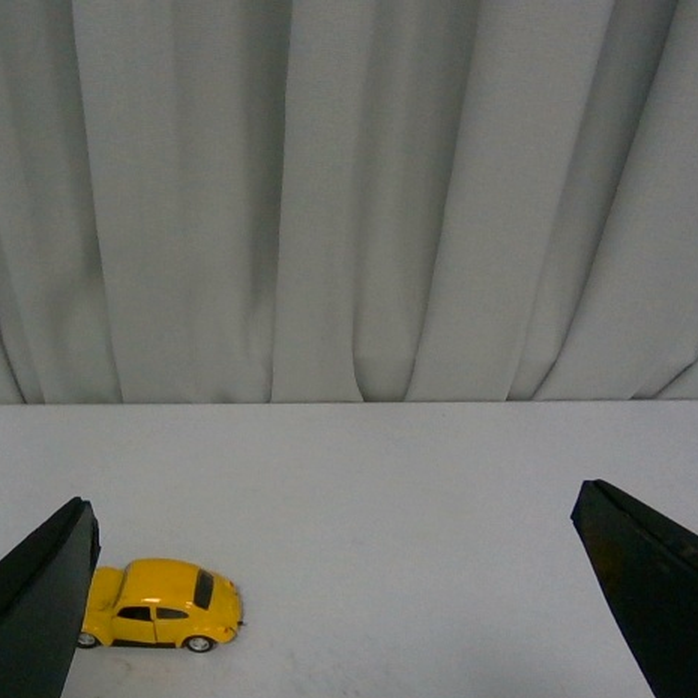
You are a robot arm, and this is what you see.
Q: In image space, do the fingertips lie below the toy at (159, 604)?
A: no
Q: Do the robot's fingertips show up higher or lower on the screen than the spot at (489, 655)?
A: higher
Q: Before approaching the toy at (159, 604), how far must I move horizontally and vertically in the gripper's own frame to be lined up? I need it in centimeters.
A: left: 6.8 cm / down: 22.4 cm
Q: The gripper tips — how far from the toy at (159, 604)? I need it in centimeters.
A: ~28.2 cm
